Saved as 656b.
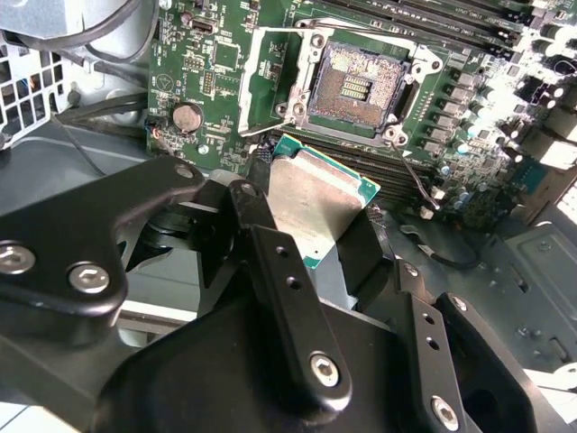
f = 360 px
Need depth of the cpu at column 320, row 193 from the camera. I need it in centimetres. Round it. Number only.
14

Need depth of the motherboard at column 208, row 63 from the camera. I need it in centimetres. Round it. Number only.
24

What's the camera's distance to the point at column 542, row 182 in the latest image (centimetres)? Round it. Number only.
27

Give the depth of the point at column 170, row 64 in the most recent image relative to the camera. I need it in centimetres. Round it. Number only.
24

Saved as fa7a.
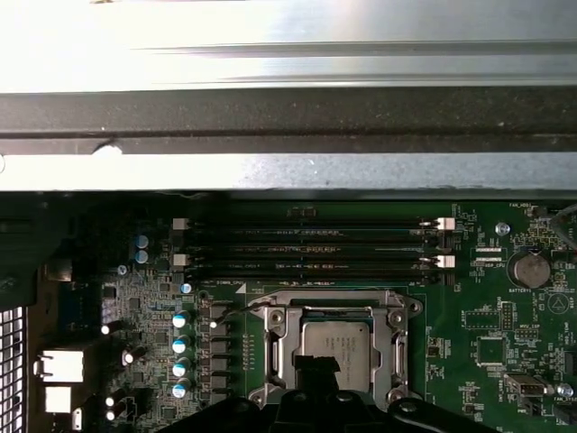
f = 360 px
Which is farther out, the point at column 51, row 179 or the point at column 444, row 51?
point at column 444, row 51

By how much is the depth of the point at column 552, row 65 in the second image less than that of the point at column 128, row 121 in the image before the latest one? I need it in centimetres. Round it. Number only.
5

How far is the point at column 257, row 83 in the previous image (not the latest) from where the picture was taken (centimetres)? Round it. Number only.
25

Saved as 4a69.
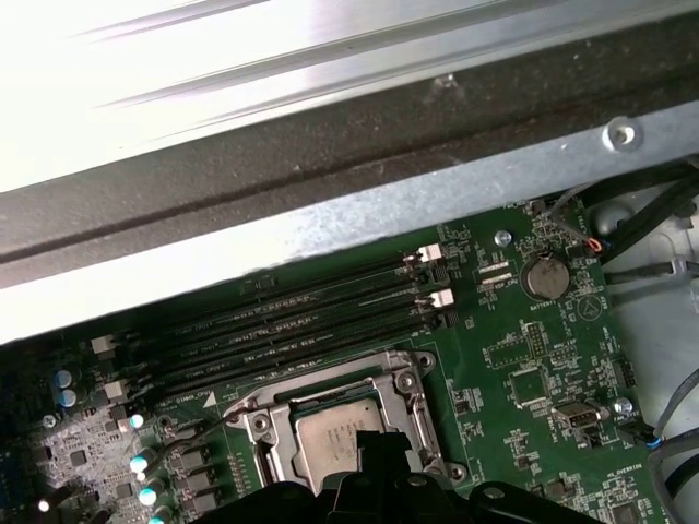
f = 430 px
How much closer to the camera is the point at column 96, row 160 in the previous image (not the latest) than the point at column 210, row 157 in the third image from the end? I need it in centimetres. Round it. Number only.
22

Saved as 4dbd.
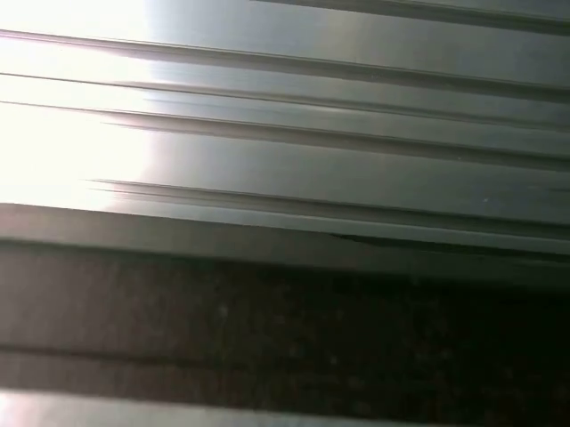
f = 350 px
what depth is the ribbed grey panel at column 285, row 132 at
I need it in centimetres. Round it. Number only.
22

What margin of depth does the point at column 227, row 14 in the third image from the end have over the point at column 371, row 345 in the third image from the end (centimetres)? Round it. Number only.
3

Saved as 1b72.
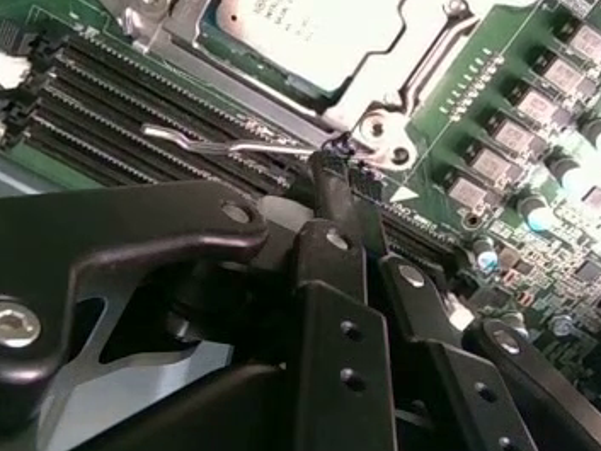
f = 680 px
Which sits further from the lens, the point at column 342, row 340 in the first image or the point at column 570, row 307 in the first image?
point at column 570, row 307 in the first image

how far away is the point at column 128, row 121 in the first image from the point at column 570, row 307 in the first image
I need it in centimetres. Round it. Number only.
33

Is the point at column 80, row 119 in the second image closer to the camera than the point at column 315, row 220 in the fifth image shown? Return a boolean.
True

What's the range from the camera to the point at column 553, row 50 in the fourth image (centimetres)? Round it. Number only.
21

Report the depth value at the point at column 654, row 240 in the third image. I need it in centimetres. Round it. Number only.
23

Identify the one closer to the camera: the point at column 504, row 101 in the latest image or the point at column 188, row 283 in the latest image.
point at column 188, row 283 in the latest image

